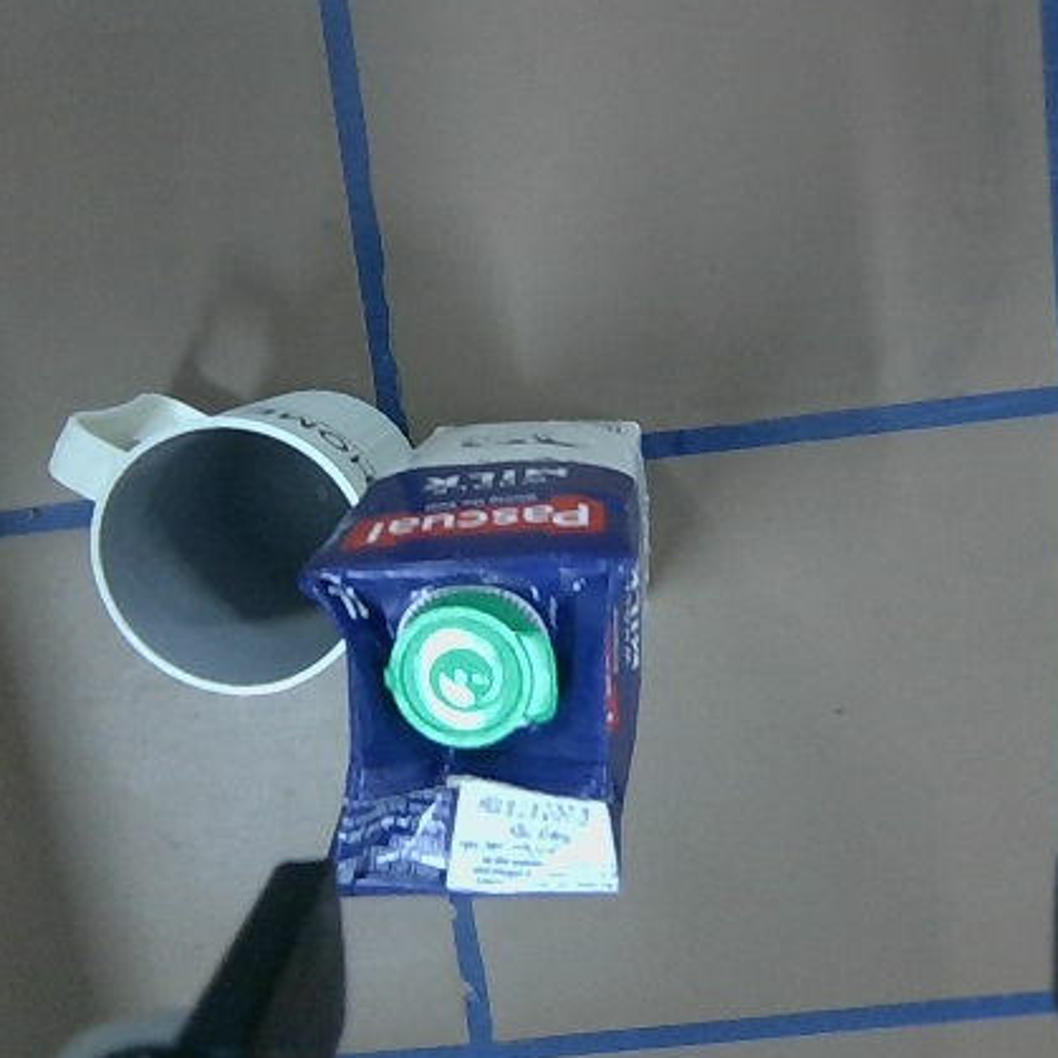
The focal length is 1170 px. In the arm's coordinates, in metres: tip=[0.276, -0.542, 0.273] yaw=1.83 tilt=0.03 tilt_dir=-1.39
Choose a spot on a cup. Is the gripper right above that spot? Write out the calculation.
Cup: pixel (213, 506)
Spot straight below the gripper: (660, 533)
Error right in the picture ~ -0.158 m
Error up in the picture ~ 0.017 m
Picture right, in the arm's axes = (cos(yaw), sin(yaw)) = (cos(1.83), sin(1.83)) = (-0.256, 0.967)
Picture up, in the arm's axes = (-sin(yaw), cos(yaw)) = (-0.967, -0.256)
Move = error right * picture right + error up * picture up = -0.158 * (-0.256, 0.967) + 0.017 * (-0.967, -0.256) = (0.024, -0.157) m
New position = tip + move = (0.276, -0.542) + (0.024, -0.157) = (0.300, -0.699) m
Distance to move = sqrt(0.024**2 + (-0.157)**2) = 0.159 m
Lined up (within 0.02 m)? 0.159 >= 0.02, so no
